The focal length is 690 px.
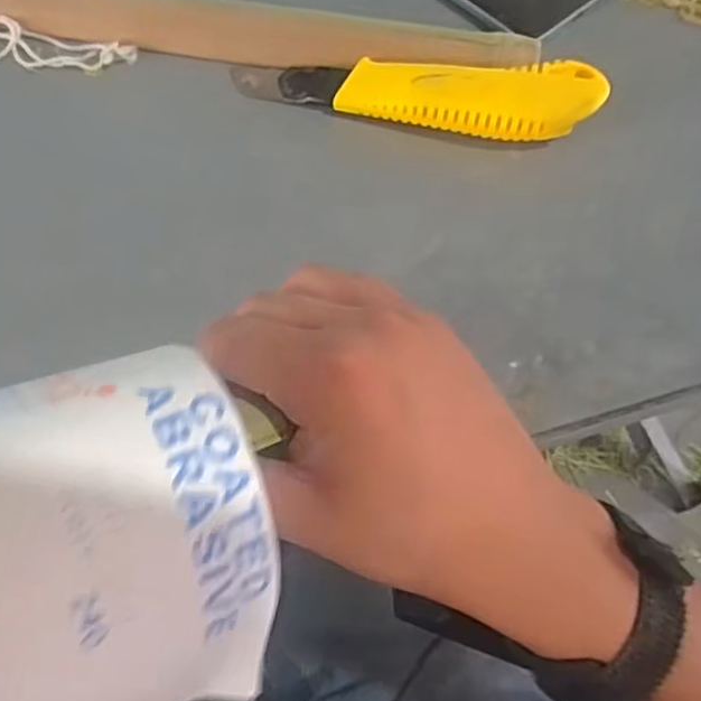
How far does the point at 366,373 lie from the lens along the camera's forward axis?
0.204 meters

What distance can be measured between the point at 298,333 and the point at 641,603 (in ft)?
0.448

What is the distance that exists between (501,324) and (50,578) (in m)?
0.203

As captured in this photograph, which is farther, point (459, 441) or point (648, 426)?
point (648, 426)

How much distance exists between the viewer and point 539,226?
310 mm

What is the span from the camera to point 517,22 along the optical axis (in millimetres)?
358

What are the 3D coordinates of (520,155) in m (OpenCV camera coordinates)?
(0.077, -0.091, 0.327)

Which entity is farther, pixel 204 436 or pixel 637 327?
pixel 637 327

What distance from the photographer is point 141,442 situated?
0.505 feet

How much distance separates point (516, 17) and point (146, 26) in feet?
0.633

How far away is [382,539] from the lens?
0.210 metres

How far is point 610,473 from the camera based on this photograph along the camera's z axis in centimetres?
113.7

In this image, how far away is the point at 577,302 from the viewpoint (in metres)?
0.296

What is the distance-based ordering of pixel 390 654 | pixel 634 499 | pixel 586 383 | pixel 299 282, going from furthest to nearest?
pixel 634 499
pixel 390 654
pixel 586 383
pixel 299 282

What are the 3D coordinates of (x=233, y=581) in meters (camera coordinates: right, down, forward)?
(-0.028, 0.053, 0.162)

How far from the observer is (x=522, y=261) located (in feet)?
0.994

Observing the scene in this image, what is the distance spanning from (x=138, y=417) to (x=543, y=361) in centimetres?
18.0

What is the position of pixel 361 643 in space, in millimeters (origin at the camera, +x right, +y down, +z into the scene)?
(5, 187, 460)

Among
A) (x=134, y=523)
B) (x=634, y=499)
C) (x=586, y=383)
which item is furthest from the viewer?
(x=634, y=499)

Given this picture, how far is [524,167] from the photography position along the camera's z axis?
0.324m

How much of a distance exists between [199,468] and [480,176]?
0.217 metres

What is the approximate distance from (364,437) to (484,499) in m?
0.040

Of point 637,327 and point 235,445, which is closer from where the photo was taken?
point 235,445
